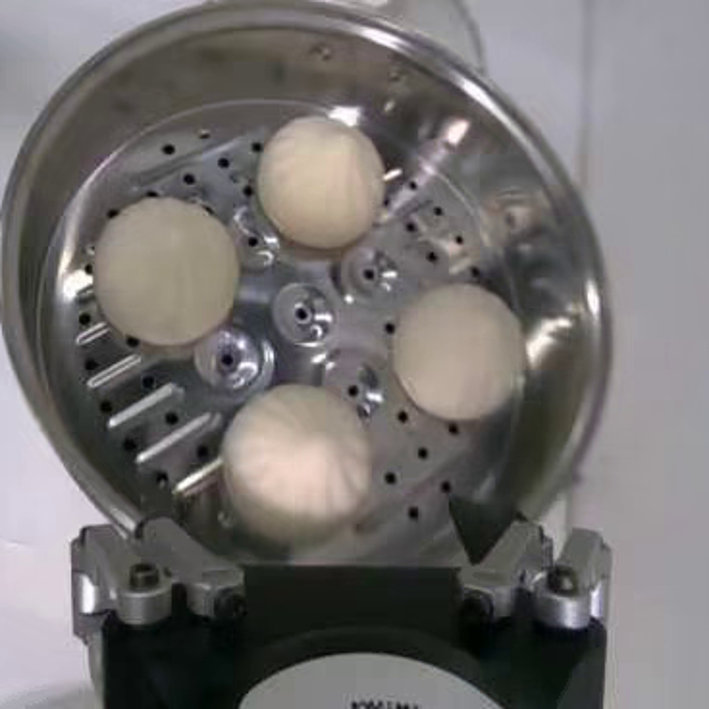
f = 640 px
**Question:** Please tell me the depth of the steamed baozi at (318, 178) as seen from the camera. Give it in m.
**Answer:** In this image, the depth of the steamed baozi at (318, 178) is roughly 0.344 m.

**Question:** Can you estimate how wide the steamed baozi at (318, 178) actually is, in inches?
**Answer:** Width-wise, the steamed baozi at (318, 178) comes in at 2.8 in.

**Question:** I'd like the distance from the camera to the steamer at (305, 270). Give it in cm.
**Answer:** The steamer at (305, 270) sits 37.0 cm from the camera.

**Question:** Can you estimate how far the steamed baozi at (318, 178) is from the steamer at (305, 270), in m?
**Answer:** The direct distance between the steamer at (305, 270) and the steamed baozi at (318, 178) works out to 0.053 m.

